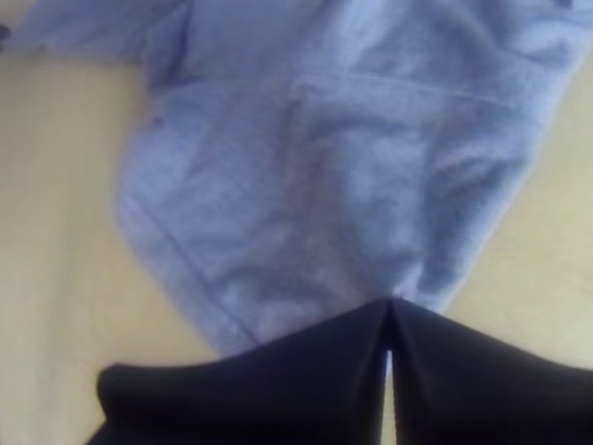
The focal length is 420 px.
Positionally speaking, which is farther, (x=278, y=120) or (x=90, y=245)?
(x=90, y=245)

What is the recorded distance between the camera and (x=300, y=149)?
0.183 meters

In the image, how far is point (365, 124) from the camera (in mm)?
171

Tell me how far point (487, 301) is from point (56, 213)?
0.883ft

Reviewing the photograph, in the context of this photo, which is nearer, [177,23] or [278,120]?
[278,120]

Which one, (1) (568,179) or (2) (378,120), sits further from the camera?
(2) (378,120)

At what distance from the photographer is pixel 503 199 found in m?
0.143

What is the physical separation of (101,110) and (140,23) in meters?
0.067

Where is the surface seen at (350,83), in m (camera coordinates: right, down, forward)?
(0.023, -0.062, 0.179)

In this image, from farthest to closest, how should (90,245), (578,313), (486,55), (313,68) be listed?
(90,245) → (313,68) → (486,55) → (578,313)

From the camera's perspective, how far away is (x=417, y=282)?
142 mm

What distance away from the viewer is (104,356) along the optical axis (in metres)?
0.213

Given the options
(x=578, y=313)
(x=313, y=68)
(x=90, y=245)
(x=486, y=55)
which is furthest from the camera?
(x=90, y=245)

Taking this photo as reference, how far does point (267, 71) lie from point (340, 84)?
0.043m

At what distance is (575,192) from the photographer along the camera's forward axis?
0.449 feet

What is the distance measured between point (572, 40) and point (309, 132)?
0.125 m

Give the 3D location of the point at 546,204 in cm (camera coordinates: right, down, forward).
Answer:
(9.5, -0.6, 14.1)

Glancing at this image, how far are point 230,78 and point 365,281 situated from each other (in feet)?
0.423

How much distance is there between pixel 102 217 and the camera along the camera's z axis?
0.235 m

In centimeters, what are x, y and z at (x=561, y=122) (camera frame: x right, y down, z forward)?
(10.8, -4.2, 14.4)

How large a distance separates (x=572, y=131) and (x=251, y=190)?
0.143m

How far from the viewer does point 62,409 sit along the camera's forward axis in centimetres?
22.3

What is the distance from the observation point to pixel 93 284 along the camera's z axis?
0.227 meters
